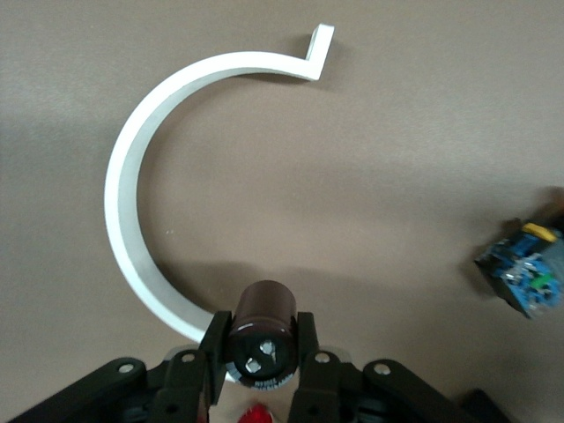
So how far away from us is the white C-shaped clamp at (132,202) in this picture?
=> Somewhere near 18.6 cm.
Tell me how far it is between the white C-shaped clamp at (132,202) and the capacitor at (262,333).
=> Close to 10.7 cm.
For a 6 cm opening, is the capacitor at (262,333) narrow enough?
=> yep
